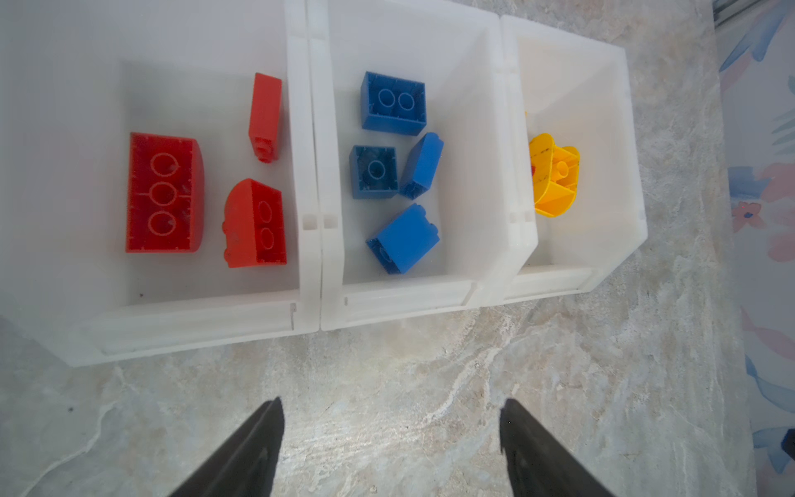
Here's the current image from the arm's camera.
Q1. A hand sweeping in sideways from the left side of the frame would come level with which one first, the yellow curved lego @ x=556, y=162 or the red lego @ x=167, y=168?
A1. the red lego

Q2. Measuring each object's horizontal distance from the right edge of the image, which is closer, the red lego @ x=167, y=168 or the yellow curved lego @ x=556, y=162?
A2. the yellow curved lego

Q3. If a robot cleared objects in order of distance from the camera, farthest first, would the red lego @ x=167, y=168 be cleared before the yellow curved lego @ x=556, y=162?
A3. no

